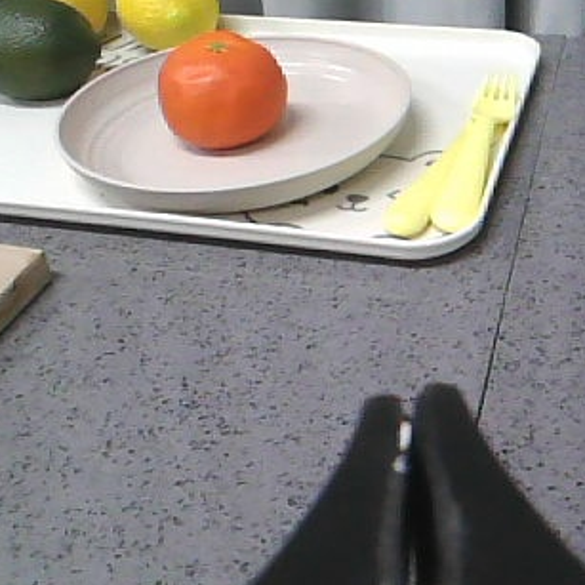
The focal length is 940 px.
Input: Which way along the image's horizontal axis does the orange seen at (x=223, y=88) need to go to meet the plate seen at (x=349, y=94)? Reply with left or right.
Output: right
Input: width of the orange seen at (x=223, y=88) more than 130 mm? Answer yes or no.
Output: no
